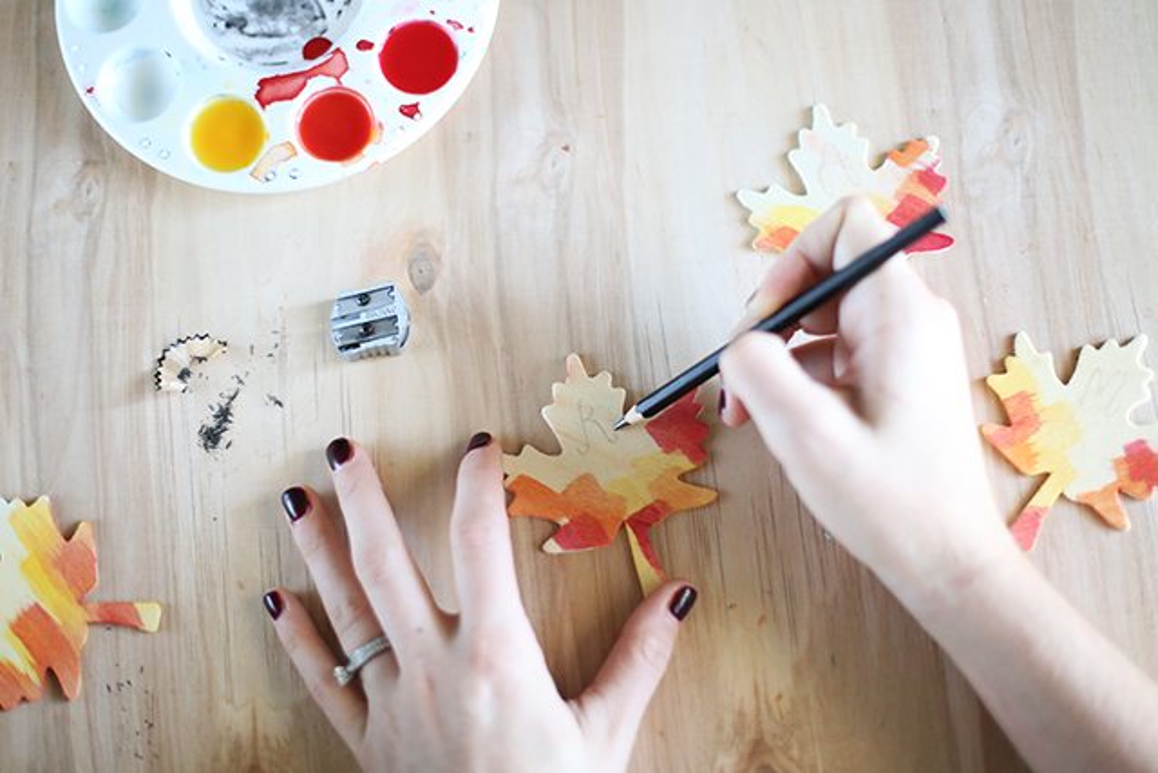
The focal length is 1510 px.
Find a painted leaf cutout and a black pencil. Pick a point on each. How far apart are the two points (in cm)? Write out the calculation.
Painted leaf cutout: pixel (608, 471), depth ~ 59.3 cm
Black pencil: pixel (786, 315), depth ~ 53.4 cm
Difference across the image ~ 8.5 cm
Depth difference = 59.3 - 53.4 = 5.9 cm
Distance = sqrt(difference across the image**2 + depth difference**2) = sqrt(8.5**2 + 5.9**2) = 10.3 cm
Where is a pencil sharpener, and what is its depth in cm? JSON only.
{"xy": [370, 323], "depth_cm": 59.9}
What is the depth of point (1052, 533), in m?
0.581
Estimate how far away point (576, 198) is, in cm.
61.8
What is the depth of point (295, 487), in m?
0.599
